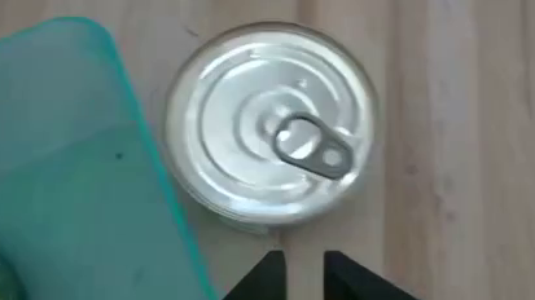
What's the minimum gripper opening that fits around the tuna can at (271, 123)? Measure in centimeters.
approx. 8.6 cm
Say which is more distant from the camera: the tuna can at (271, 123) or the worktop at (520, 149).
the worktop
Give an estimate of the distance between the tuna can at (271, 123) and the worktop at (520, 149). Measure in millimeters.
approx. 128 mm
